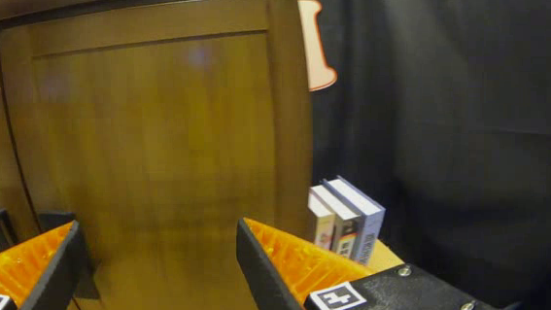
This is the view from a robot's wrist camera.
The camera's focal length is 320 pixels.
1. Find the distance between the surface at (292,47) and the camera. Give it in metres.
0.254 m
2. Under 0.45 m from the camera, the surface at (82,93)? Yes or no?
yes
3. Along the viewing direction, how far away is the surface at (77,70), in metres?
0.207 m
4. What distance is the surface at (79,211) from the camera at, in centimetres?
26.3 cm
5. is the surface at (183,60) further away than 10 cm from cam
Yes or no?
yes
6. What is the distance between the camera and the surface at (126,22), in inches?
8.0 in
